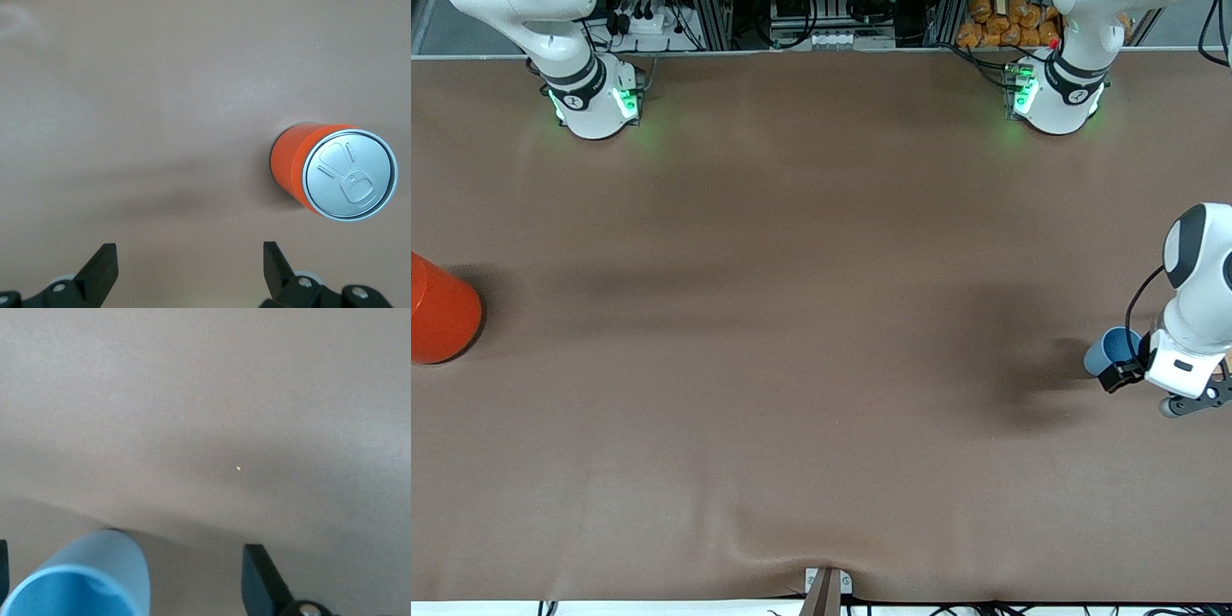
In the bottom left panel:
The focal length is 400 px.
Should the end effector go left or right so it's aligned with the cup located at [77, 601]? left
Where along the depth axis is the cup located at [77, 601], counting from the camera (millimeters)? approximately 284 mm
